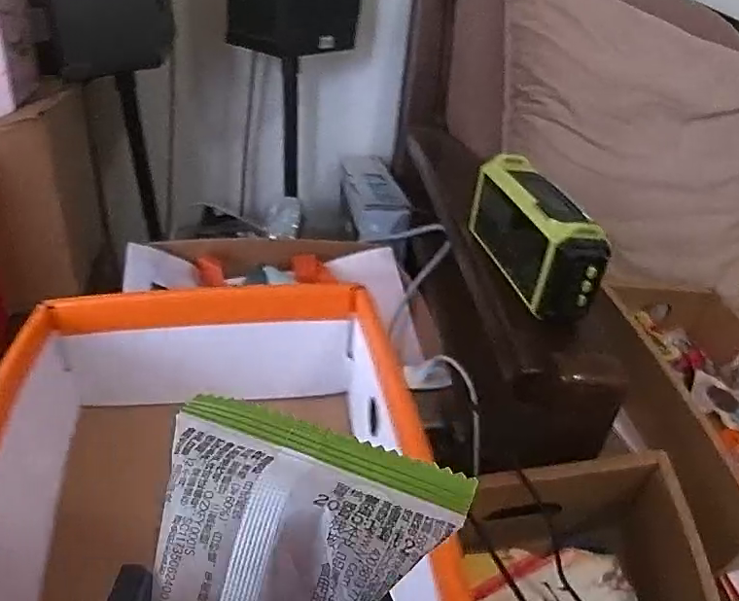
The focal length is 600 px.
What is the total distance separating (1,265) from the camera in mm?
631

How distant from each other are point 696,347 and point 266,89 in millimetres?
758

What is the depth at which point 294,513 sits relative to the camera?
0.104 meters

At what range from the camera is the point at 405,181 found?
0.974 m

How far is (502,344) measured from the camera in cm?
48.3

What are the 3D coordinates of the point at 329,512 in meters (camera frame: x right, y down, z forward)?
(-0.007, 0.039, 0.104)

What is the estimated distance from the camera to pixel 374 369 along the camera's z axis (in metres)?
0.285

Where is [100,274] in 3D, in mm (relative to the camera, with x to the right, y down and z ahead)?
(-366, -46, 770)

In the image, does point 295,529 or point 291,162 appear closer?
point 295,529

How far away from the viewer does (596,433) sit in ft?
1.466

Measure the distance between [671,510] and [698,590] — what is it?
6.7cm

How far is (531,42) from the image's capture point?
2.506 feet

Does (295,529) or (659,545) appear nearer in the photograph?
(295,529)

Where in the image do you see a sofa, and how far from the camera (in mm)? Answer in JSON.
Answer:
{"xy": [633, 103], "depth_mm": 765}

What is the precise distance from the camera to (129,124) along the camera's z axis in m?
0.775

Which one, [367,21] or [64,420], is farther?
[367,21]

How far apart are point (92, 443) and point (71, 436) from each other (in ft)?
0.049

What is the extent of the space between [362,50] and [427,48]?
0.382 ft

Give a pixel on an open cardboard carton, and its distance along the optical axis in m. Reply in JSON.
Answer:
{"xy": [604, 560], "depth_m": 0.425}
